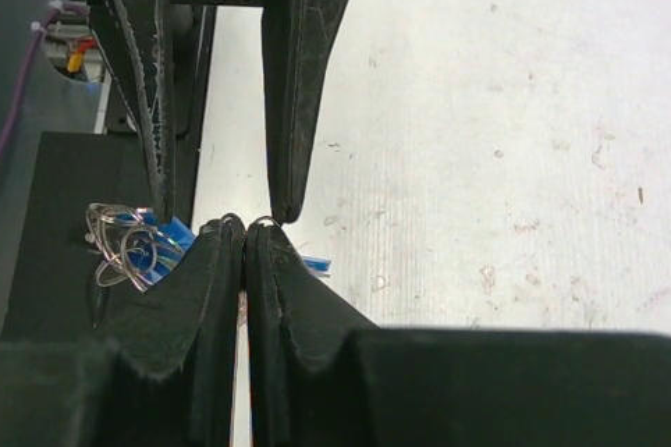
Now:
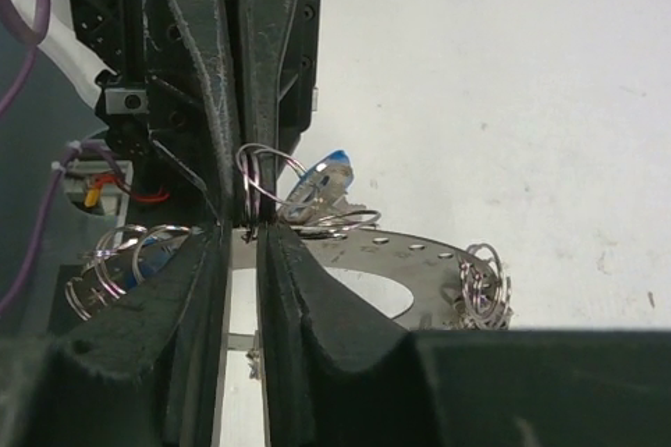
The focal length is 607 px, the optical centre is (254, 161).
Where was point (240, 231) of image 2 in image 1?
moved
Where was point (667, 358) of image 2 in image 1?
on the gripper
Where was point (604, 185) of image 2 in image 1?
[611, 78]
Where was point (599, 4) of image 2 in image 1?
out of view
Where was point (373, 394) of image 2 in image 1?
on the gripper
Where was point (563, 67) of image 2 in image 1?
out of view
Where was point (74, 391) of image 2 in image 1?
on the gripper
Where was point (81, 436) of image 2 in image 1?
on the gripper
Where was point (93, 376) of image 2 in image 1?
on the gripper
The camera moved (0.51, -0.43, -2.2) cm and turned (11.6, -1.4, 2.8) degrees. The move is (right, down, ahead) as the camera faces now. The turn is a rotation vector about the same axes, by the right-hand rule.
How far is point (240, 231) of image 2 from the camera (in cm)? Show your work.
In image 1: it moved, so can't triangulate
Depth by eye ≈ 15.0 cm
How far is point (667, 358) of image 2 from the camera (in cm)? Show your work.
In image 1: it moves with the camera, so can't triangulate
Depth by eye ≈ 3.3 cm
